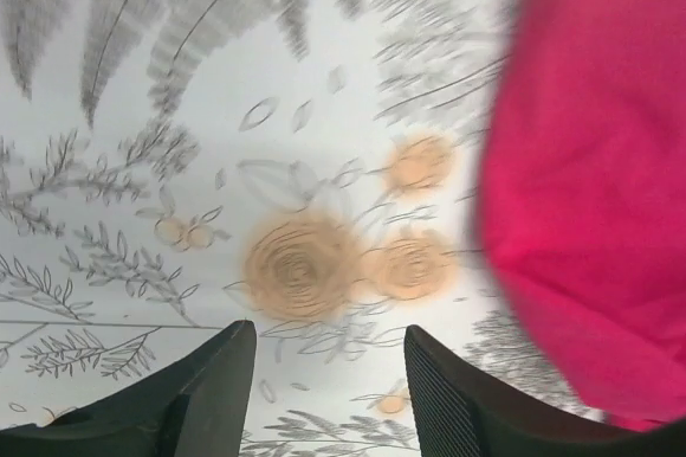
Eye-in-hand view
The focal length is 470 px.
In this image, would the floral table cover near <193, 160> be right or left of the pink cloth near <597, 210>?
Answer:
left
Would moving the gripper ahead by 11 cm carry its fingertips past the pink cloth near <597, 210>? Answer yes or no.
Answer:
yes
